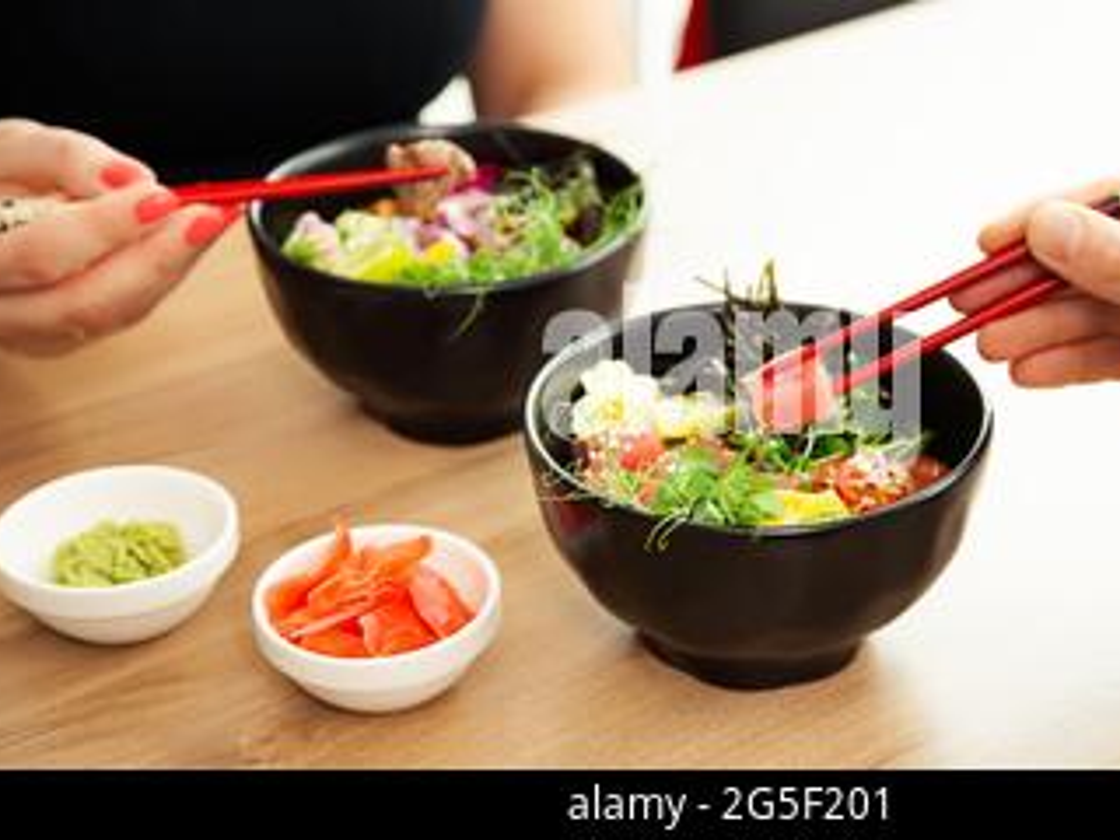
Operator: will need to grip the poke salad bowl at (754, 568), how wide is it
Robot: 122 millimeters
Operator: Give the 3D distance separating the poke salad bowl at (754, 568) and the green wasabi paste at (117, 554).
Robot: 220 millimeters
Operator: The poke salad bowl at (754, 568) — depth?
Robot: 786 millimeters
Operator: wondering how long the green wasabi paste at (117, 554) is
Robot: 42 millimeters
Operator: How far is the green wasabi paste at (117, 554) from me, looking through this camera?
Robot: 874 millimeters
